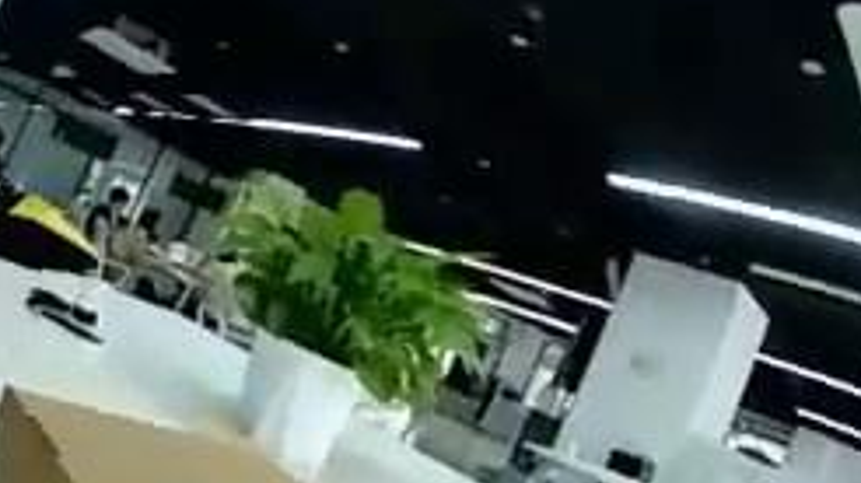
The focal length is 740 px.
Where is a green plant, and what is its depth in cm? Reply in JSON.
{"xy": [327, 281], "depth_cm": 84.1}
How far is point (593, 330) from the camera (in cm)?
544.5
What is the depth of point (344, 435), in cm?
123.3
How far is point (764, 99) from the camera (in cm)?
294.8
